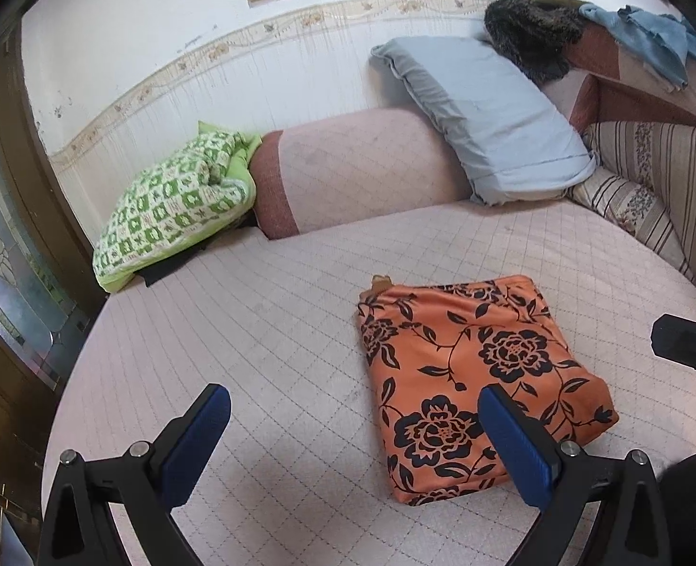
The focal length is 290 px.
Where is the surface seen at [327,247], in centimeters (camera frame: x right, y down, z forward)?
(-4.2, -7.1, 59.3)

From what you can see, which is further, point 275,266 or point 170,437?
point 275,266

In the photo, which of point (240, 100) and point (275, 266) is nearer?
point (275, 266)

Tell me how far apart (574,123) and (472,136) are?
41.2cm

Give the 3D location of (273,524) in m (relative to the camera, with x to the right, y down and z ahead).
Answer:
(-0.076, 0.238, 0.212)

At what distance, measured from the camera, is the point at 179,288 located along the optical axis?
58.7 cm

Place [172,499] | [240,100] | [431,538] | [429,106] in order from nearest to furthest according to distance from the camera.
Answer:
[172,499] → [431,538] → [429,106] → [240,100]

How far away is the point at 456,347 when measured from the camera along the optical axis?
0.977ft

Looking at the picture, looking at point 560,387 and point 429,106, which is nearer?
point 560,387

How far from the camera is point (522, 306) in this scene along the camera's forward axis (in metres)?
0.323

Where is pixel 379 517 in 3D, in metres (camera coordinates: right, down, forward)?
(0.029, 0.217, 0.208)

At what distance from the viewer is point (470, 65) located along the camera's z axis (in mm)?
549

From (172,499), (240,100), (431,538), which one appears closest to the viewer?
(172,499)

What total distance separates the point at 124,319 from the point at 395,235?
0.662 m

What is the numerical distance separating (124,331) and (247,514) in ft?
1.703

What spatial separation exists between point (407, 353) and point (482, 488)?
15.7cm

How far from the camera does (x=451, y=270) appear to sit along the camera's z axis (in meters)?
0.460

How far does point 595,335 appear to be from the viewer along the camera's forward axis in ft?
0.961

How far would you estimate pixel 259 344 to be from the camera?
0.420m

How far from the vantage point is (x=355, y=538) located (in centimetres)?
19.4

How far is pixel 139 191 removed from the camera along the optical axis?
0.531 metres

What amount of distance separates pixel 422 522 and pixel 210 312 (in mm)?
477

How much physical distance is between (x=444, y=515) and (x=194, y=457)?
242mm
